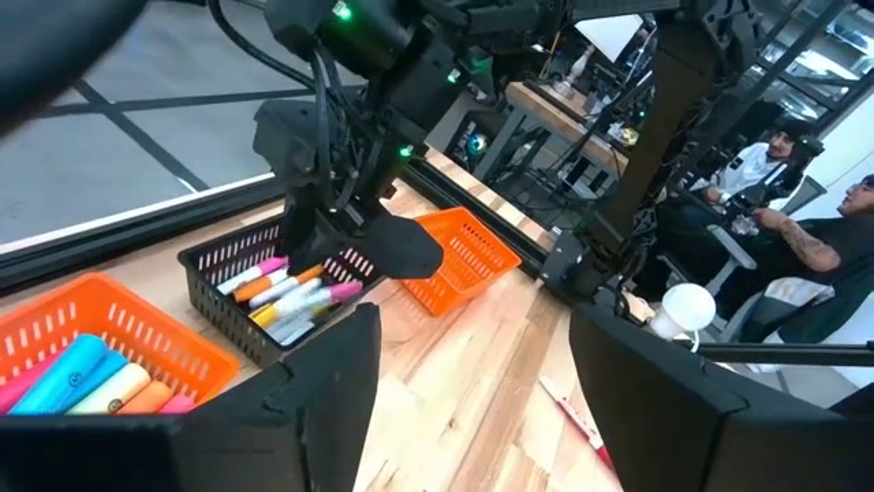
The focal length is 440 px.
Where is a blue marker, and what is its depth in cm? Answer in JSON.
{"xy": [41, 402], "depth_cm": 23.1}
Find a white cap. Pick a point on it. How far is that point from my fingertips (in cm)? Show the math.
Where the fingertips would meet: at (480, 327), depth ~ 11.0 cm
White cap: at (687, 312), depth ~ 52.5 cm
Ahead = object depth - fingertip depth = 52.5 - 11.0 = 41.5 cm
Right of the fingertips ~ 28.5 cm
Down from the fingertips ~ 5.5 cm
Straight-line distance = sqrt(ahead**2 + right**2 + down**2) = sqrt(41.5**2 + 28.5**2 + 5.5**2) = 50.6 cm
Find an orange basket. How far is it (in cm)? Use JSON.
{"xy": [481, 258], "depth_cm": 59.1}
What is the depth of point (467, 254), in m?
0.600
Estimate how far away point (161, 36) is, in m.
2.507
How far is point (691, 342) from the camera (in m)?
0.607
